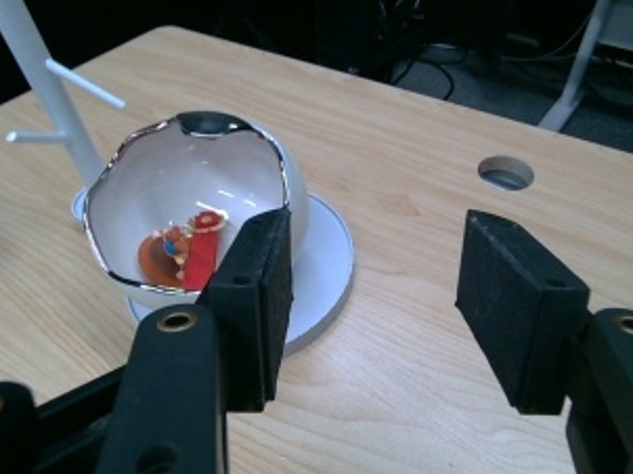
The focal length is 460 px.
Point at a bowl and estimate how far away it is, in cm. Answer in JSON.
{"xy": [200, 164], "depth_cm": 32.9}
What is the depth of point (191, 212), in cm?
33.4
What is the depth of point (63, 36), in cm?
83.8
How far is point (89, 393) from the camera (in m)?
0.067
